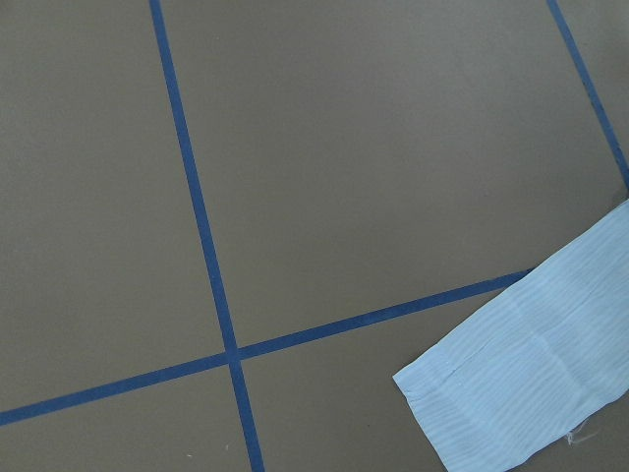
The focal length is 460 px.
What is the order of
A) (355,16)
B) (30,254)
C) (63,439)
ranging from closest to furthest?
(63,439), (30,254), (355,16)

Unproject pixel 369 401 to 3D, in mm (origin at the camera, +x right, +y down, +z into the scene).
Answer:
(44, 134, 375)

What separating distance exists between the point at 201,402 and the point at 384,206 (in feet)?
0.741

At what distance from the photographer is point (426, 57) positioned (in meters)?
0.447

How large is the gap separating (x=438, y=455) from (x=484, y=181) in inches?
9.51

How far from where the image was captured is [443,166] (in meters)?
0.423

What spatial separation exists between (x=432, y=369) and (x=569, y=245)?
0.171 m

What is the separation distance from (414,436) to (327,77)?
32.8 centimetres

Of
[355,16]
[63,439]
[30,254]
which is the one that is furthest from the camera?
[355,16]

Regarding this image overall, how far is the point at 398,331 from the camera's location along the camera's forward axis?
15.30 inches

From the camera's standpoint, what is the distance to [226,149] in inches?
16.26

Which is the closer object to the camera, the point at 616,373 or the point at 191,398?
the point at 191,398

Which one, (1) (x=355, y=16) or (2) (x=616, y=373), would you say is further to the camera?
(1) (x=355, y=16)

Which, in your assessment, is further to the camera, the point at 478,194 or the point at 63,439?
the point at 478,194

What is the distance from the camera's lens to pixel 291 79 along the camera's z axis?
1.419 ft

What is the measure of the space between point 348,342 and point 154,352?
0.521 feet

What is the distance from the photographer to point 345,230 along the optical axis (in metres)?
0.404

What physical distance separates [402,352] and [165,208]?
23.7 centimetres

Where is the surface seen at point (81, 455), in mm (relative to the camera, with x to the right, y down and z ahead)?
(-181, 168, 352)

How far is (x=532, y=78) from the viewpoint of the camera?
0.450m

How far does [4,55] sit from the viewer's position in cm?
41.8

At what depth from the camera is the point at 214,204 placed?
0.401m

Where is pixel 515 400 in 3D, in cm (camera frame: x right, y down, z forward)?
(16.7, 13.5, 38.1)
